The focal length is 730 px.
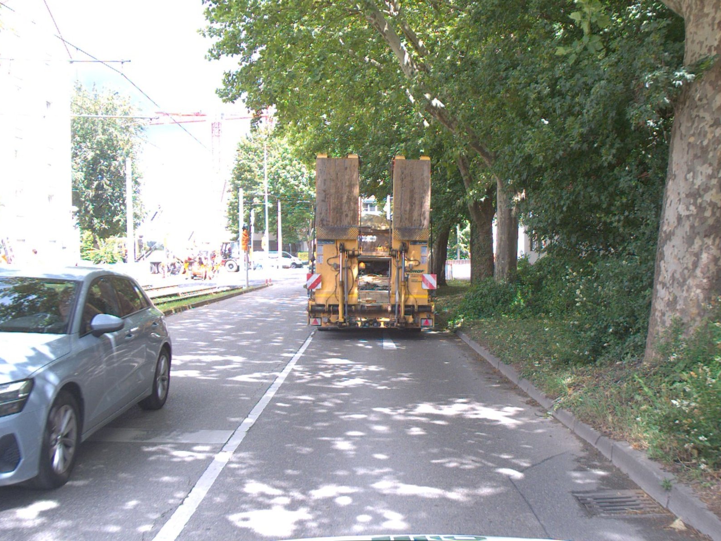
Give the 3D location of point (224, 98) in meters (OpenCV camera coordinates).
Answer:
(-4.72, -5.66, 25.43)

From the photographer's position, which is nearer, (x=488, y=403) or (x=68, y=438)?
(x=68, y=438)

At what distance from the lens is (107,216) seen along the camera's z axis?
7830 centimetres

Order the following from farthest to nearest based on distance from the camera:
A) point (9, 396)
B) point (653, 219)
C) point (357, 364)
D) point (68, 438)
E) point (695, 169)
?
1. point (357, 364)
2. point (653, 219)
3. point (695, 169)
4. point (68, 438)
5. point (9, 396)

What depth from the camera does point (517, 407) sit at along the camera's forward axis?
7.71 metres

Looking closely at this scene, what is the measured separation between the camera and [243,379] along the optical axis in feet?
31.0

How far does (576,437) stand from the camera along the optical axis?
6292 millimetres

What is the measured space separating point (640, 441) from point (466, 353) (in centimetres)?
697

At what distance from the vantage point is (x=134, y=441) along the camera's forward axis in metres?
6.16

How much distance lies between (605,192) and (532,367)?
91.8 inches

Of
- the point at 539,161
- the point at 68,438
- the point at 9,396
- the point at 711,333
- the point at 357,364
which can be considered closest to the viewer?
the point at 9,396

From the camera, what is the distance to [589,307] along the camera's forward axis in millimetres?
8508

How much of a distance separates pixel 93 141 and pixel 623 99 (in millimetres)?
77100

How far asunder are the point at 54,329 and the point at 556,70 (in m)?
5.74

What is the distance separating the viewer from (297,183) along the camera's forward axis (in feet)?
242

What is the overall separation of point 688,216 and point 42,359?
562 cm

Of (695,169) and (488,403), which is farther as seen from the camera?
(488,403)

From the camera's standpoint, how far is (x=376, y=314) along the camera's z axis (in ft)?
46.7

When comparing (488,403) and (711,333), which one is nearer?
(711,333)

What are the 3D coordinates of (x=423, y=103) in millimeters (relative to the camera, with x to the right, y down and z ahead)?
(1348, -3397, 15495)

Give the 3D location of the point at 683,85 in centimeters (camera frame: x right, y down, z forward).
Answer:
(318, -174, 704)

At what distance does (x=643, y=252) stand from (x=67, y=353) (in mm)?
5977

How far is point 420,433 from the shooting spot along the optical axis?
21.8 feet
